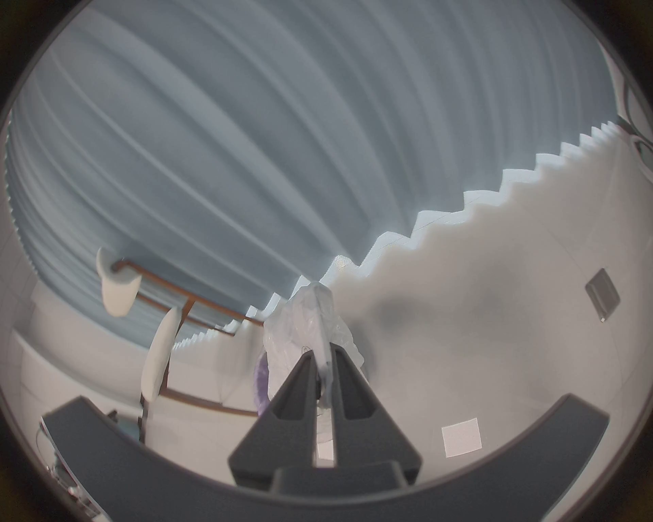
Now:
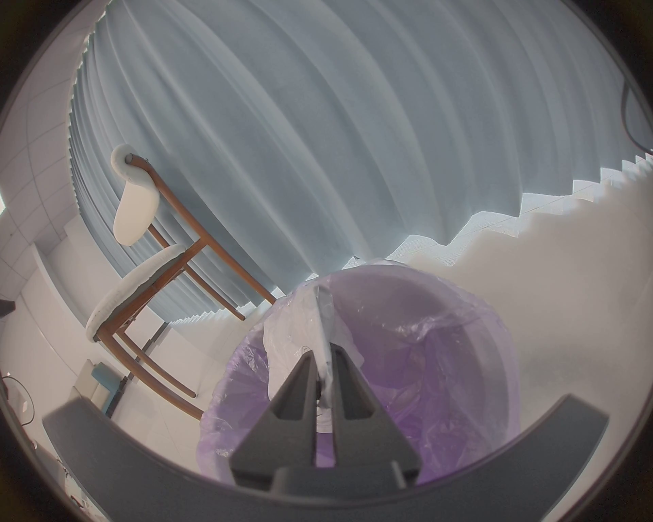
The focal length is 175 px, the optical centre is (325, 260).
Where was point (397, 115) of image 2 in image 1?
[303, 204]
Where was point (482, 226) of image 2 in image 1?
[385, 243]
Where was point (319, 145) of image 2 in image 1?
[255, 226]
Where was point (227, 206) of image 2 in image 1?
[197, 264]
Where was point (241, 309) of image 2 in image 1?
[228, 327]
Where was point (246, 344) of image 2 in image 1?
[258, 363]
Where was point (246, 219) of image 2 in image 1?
[215, 269]
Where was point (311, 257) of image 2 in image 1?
[271, 287]
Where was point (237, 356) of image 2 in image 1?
[256, 369]
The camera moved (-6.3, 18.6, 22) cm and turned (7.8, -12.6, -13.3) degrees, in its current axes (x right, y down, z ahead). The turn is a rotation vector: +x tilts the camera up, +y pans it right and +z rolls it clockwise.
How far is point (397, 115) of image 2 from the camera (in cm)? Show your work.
Same point in image 1: (303, 204)
Lens distortion: too large to triangulate
Depth by eye ≈ 25.7 cm
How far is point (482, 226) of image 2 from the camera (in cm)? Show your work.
Same point in image 1: (385, 243)
Lens distortion: too large to triangulate
Depth by eye ≈ 38.5 cm
